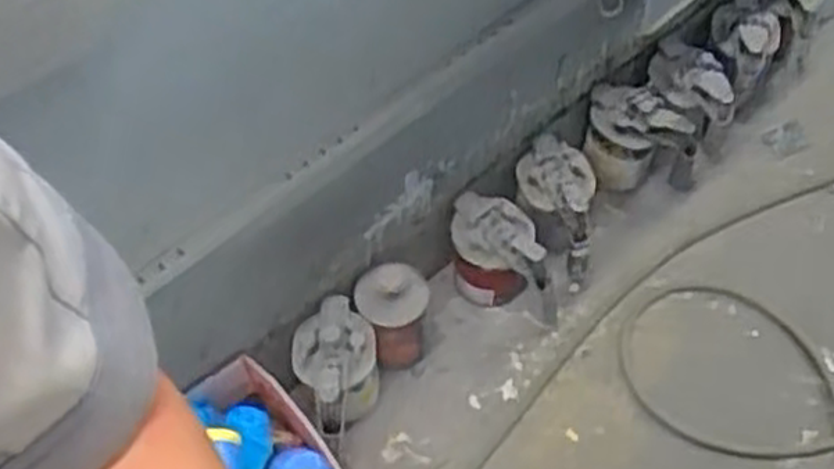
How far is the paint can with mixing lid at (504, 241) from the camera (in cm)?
159.4
